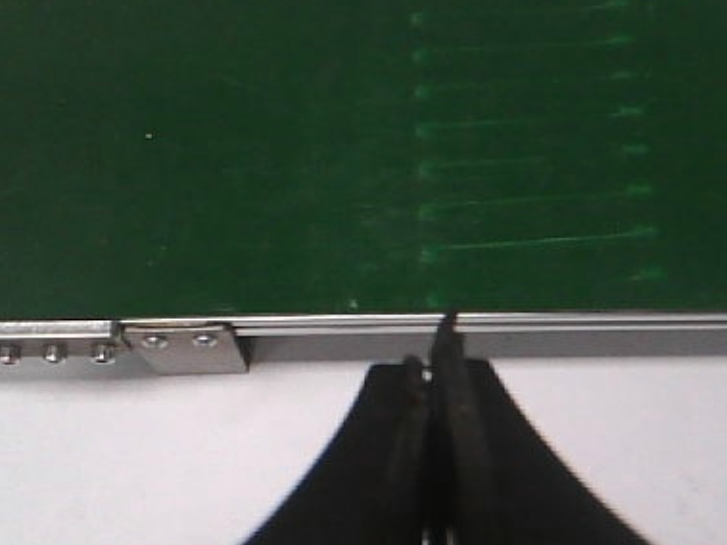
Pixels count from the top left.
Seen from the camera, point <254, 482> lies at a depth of 0.36 m.
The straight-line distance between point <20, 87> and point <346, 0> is 0.12 m.
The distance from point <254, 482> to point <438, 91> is 0.16 m.
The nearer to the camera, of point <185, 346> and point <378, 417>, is point <378, 417>.
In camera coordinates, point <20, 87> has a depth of 0.32 m.
